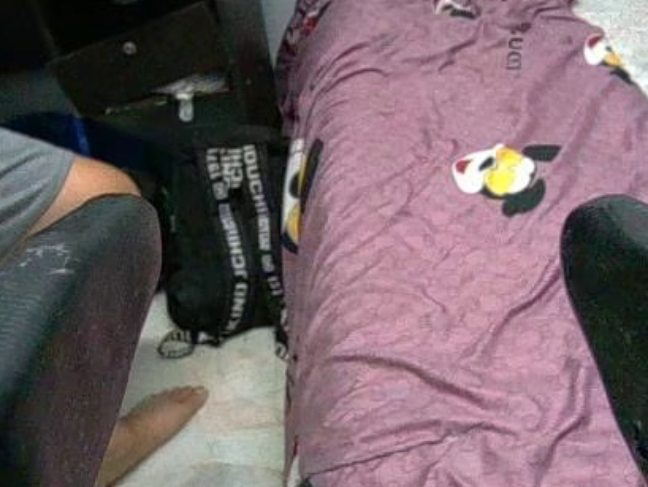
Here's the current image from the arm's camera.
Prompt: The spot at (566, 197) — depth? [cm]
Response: 67.8 cm.

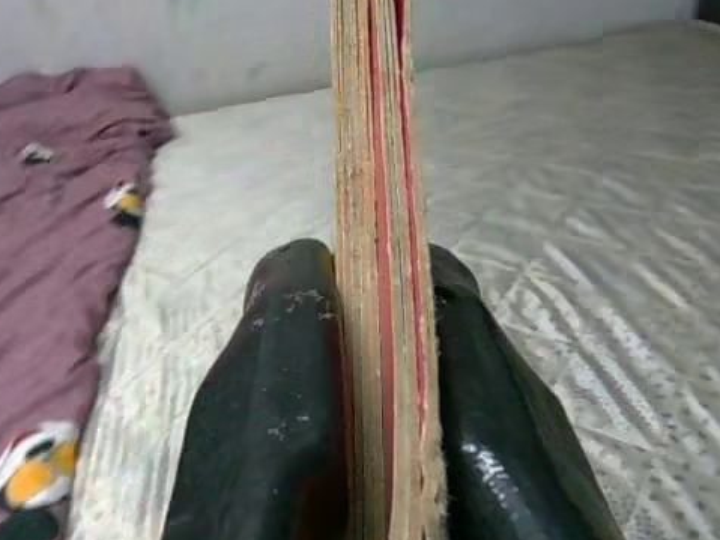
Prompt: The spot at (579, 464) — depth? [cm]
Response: 6.8 cm.

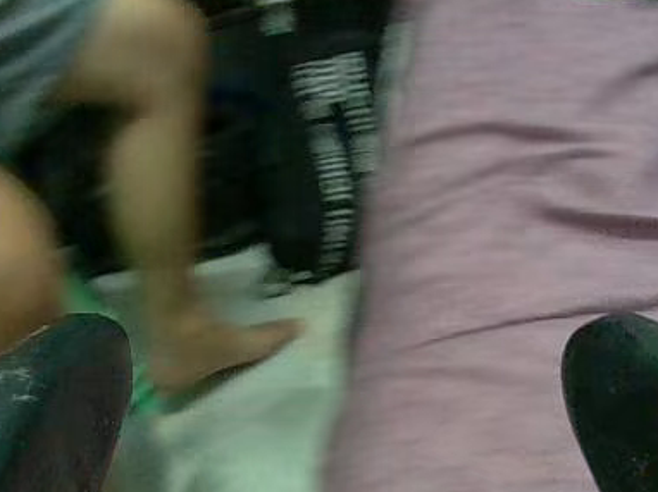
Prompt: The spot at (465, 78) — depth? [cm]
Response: 57.8 cm.

